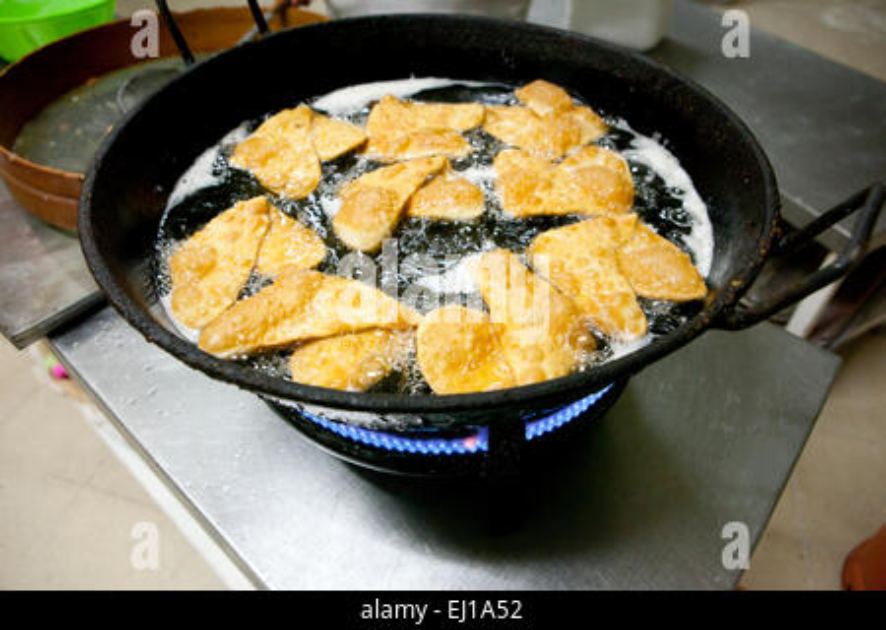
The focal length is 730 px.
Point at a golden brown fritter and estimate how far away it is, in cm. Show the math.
Location: (302, 314)
Edges: (203, 329), (418, 314)
Size in pixels = sqrt((418 - 203)^2 + (329 - 314)^2) = 216 px
True size: about 14.8 cm
Depth = focal length * true size / size in pixels = 730 * 14.8 / 216 = 50.0 cm
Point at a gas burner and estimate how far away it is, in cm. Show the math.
Location: (449, 443)
Edges: (296, 428), (611, 404)
Size in pixels = sqrt((611 - 296)^2 + (428 - 404)^2) = 316 px
True size: about 22.6 cm
Depth = focal length * true size / size in pixels = 730 * 22.6 / 316 = 52.2 cm
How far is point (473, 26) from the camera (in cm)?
67.1
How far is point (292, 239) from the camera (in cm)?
55.4
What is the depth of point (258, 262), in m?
0.548
